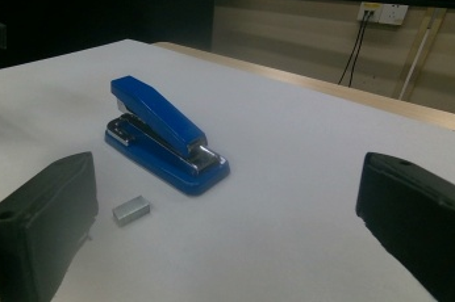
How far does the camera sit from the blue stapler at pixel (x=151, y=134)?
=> Its depth is about 25.7 cm.
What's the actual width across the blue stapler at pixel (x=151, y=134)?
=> Roughly 5.7 cm.
